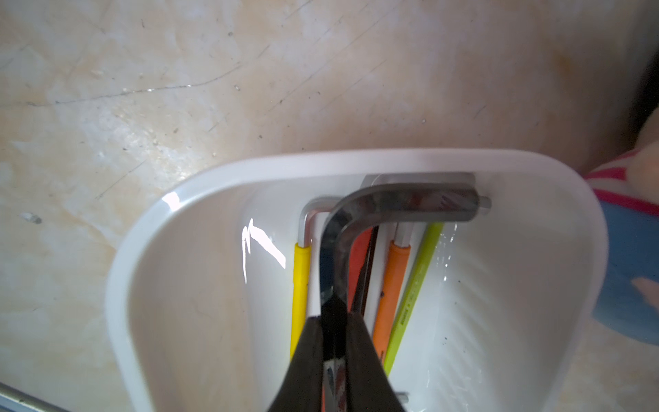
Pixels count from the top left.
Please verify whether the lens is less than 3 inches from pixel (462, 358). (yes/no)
No
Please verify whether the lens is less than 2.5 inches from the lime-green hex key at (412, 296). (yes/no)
No
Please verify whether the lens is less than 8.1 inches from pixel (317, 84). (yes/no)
Yes
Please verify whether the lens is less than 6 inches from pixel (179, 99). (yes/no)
Yes
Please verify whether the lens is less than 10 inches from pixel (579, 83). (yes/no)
Yes
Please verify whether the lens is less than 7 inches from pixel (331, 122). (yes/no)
Yes
